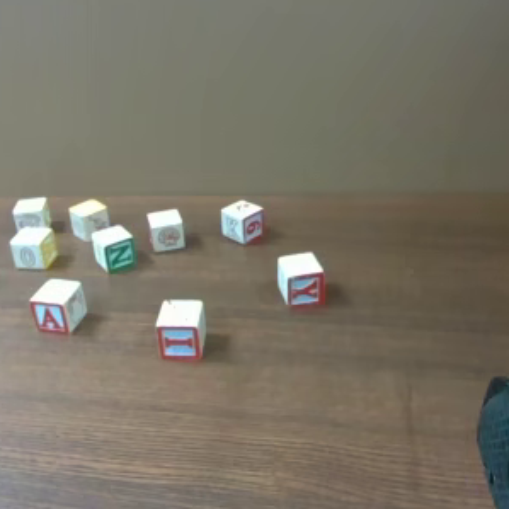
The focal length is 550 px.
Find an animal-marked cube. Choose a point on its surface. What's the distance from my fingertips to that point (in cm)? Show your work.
Where the fingertips would meet: at (213, 404), depth: about 9.5 cm
Animal-marked cube: at (179, 324), depth: about 37.7 cm
Forward = object depth - fingertip depth = 37.7 - 9.5 = 28.2 cm
Right of the fingertips: about -2.3 cm
Down from the fingertips: about 4.9 cm
Straight-line distance = sqrt(forward^2 + right^2 + down^2) = sqrt(28.2^2 + (-2.3)^2 + 4.9^2) = 28.7 cm
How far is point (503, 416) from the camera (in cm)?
8.8
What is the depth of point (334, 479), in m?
0.290
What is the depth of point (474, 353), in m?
0.368
